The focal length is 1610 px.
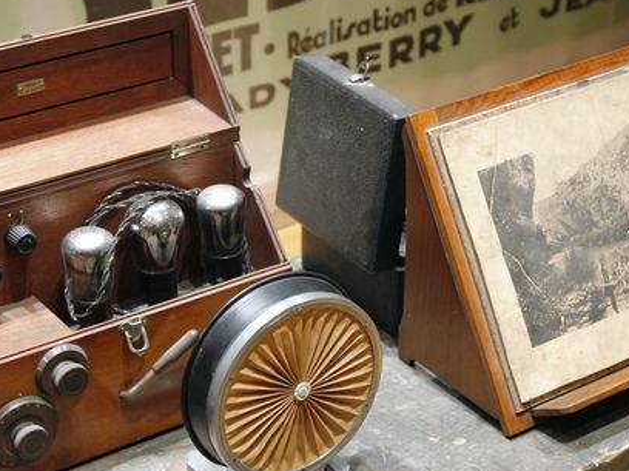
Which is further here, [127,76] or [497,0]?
[497,0]

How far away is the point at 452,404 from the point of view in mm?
2173

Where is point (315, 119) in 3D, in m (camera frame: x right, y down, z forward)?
(0.00, -0.16, 2.24)

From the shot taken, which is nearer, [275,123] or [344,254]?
[344,254]

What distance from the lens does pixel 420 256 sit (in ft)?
6.93

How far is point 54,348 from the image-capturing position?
1942 mm

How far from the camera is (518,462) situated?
2.05 meters

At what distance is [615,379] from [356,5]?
4.53 feet

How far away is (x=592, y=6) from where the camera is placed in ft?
12.3

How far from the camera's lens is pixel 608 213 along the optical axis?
2.15 m

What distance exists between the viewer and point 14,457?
196 cm

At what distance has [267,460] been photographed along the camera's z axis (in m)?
1.90

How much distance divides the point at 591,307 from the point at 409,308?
0.25 m

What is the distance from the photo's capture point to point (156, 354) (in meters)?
2.04

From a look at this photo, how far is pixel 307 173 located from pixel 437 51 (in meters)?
1.26

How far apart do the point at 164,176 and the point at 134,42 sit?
0.19m

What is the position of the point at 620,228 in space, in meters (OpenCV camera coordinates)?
(0.41, -0.01, 2.15)

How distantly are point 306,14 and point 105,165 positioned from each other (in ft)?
3.93

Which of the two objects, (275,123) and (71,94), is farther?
(275,123)

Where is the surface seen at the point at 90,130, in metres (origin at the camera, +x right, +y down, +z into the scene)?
(-0.30, -0.14, 2.15)

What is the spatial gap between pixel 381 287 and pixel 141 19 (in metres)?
0.51
